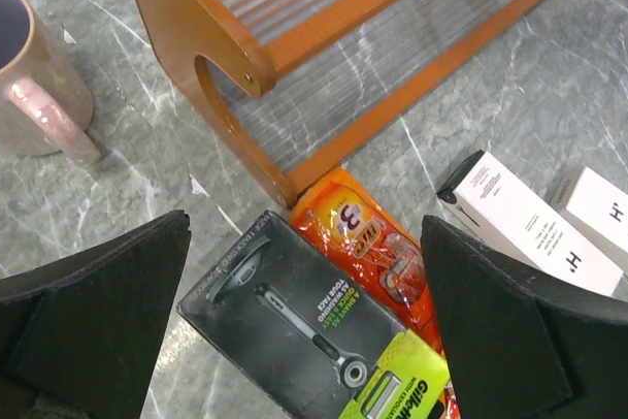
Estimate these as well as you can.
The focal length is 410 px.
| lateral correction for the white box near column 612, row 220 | right |
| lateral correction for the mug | left |
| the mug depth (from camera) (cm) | 26 |
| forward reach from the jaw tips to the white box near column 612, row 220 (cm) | 13 |
